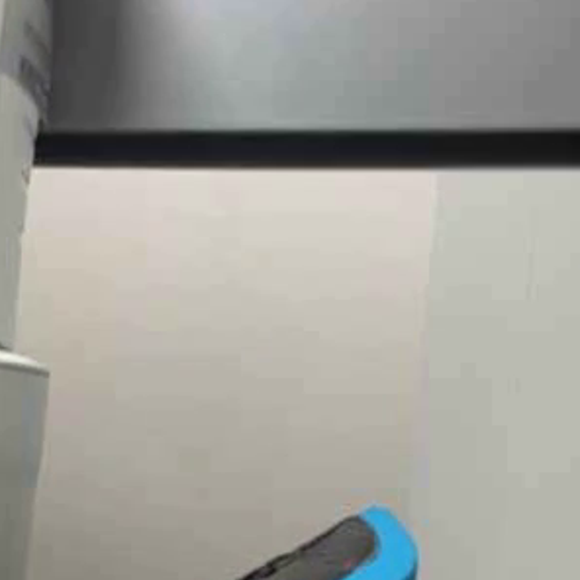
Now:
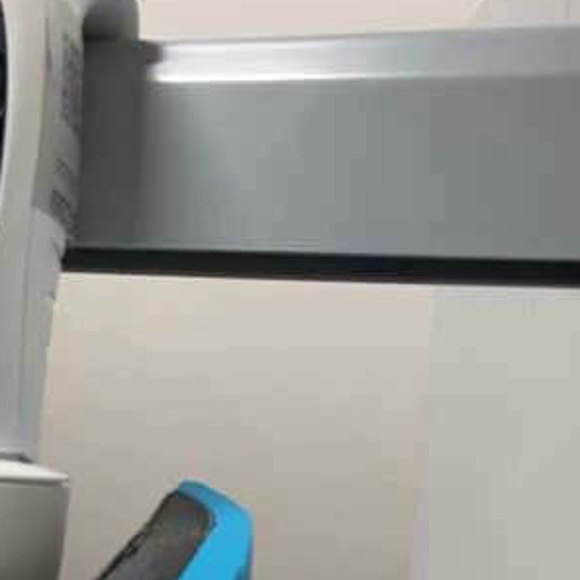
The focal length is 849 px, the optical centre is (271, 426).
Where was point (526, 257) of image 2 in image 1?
[530, 125]
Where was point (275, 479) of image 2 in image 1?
[269, 433]
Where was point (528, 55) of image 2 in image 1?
out of view
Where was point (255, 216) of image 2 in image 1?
[241, 91]
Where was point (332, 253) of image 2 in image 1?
[323, 128]
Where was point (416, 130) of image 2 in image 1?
out of view
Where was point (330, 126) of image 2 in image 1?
out of view
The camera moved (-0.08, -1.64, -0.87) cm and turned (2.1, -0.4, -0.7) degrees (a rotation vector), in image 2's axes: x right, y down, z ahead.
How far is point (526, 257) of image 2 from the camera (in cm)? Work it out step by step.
In image 1: (530, 125)
Lens distortion: small
Corrected for the turn = (530, 125) rotated by (-2.1, 0.4, 0.7) degrees = (537, 162)
Parallax in y = 162 - 257 = -95 px
Pixels from centre = 162 - 426 = -264 px
Depth = (focal length × move down - pixels from centre × move ahead) / parallax = (849 × (-1.64) - (-264) × (-0.87)) / (-95) = (-1392.36 - 229.68) / (-95) = -1622.04 / (-95) = 17.1 cm
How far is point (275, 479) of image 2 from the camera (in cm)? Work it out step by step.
In image 1: (269, 433)
Lens distortion: small
Corrected for the turn = (269, 433) rotated by (-2.1, 0.4, 0.7) degrees = (275, 464)
Parallax in y = 464 - 479 = -15 px
Pixels from centre = 464 - 426 = 38 px
Depth = (focal length × move down - pixels from centre × move ahead) / parallax = (849 × (-1.64) - 38 × (-0.87)) / (-15) = (-1392.36 - (-33.06)) / (-15) = -1359.3 / (-15) = 90.6 cm
